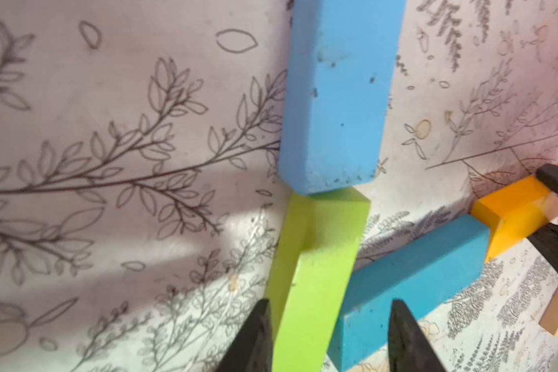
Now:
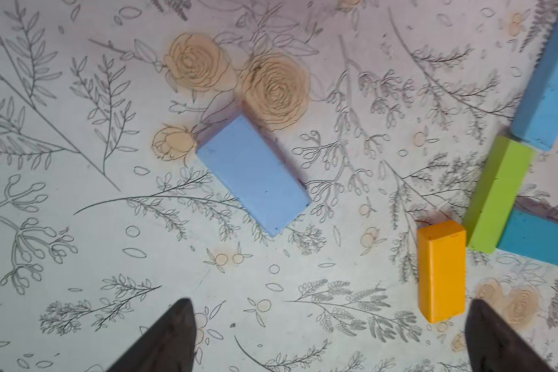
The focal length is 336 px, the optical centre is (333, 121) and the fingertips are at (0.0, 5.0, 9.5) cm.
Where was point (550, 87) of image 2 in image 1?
[326, 60]
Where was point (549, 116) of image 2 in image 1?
[344, 127]
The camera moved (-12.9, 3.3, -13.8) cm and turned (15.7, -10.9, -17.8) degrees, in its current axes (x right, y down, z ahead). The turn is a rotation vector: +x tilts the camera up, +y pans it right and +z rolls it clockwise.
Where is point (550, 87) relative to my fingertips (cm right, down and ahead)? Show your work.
In image 1: (326, 60)
Lens distortion: small
Corrected for the turn = (326, 60) rotated by (-15.7, 10.9, 17.8) degrees = (394, 162)
Parallax in x = 394 - 550 = -156 px
Pixels from centre = 394 - 333 = 61 px
Depth = (focal length · move right - pixels from centre · move ahead) / parallax = (336 · (-12.9) - 61 · (-13.8)) / (-156) = (-4334.4 - (-841.8)) / (-156) = -3492.6 / (-156) = 22.4 cm
Right of the camera ≈ 14.5 cm
Down from the camera ≈ -2.1 cm
Offset = (right, down, depth) - fingertips = (14.5, -2.1, 22.4) - (0.0, 5.0, 9.5) = (14.5, -7.1, 12.9) cm
Between the fingers? no
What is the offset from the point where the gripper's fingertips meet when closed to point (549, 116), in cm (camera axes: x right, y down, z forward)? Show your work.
In image 1: (344, 127)
Lens distortion: small
Corrected for the turn = (344, 127) rotated by (-15.7, 10.9, 17.8) degrees = (393, 236)
Parallax in x = 393 - 549 = -156 px
Pixels from centre = 393 - 333 = 60 px
Depth = (focal length · move right - pixels from centre · move ahead) / parallax = (336 · (-12.9) - 60 · (-13.8)) / (-156) = (-4334.4 - (-828)) / (-156) = -3506.4 / (-156) = 22.5 cm
Right of the camera = (x - centre x) · depth / focal length = (549 - 333) · 22.5 / 336 = 14.5 cm
Down from the camera = (y - centre y) · depth / focal length = (116 - 121) · 22.5 / 336 = -0.3 cm
Offset = (right, down, depth) - fingertips = (14.5, -0.3, 22.5) - (0.0, 5.0, 9.5) = (14.5, -5.3, 13.0) cm
Between the fingers? no
